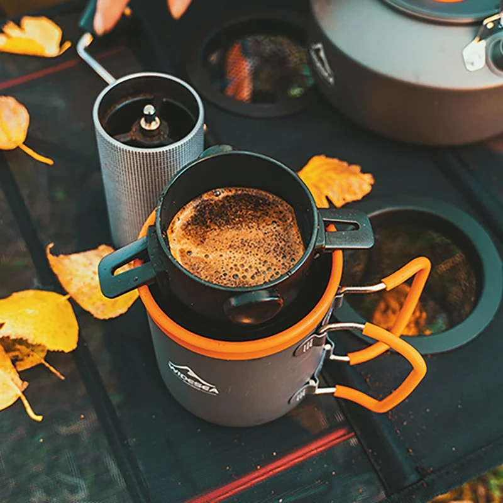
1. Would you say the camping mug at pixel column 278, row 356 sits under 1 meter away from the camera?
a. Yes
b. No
a
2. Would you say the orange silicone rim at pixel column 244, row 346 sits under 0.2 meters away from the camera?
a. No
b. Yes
a
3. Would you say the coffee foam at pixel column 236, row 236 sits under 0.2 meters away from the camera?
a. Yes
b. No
b
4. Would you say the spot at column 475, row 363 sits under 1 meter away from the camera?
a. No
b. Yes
b
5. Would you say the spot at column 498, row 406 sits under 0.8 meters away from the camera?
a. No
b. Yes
b
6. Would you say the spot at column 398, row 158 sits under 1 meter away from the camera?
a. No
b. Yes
b
